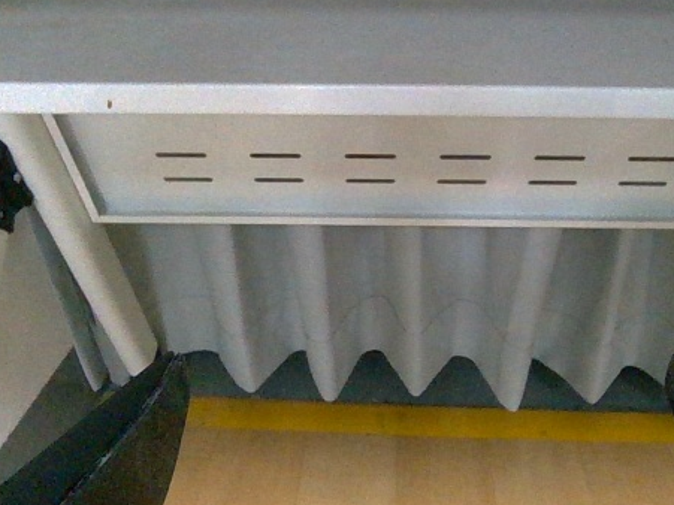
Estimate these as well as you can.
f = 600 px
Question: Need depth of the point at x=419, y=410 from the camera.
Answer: Approximately 823 mm

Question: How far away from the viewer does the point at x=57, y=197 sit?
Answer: Approximately 542 mm

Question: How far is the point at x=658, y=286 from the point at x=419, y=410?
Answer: Approximately 348 mm

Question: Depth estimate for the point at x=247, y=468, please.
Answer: Approximately 761 mm

